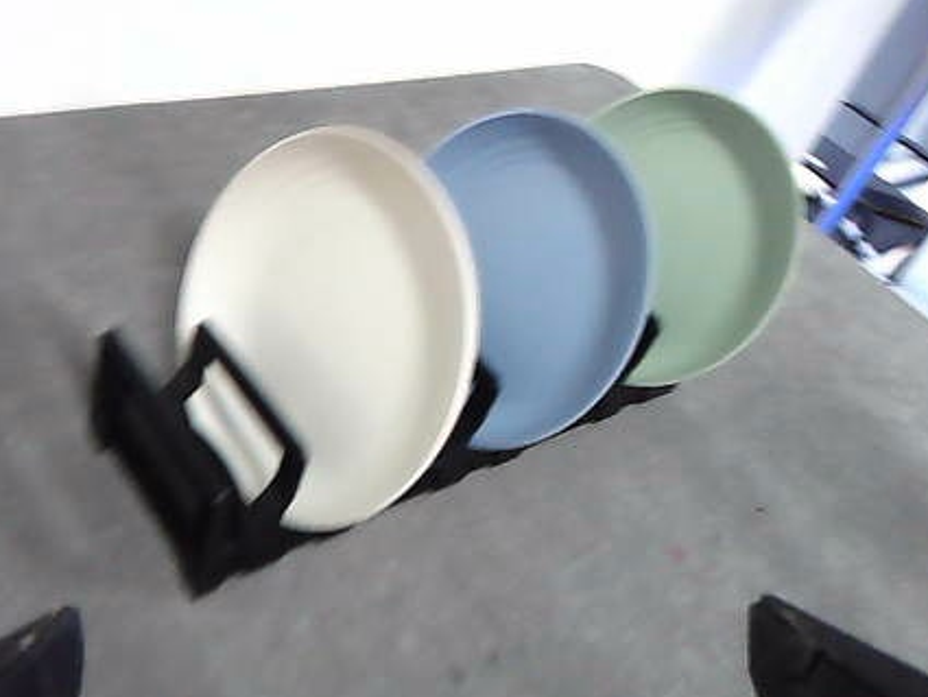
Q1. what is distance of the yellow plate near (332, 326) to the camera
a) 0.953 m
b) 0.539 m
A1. b) 0.539 m

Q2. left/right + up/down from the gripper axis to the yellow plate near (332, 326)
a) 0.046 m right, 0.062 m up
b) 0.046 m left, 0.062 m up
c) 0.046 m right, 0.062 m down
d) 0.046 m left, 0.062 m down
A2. d) 0.046 m left, 0.062 m down

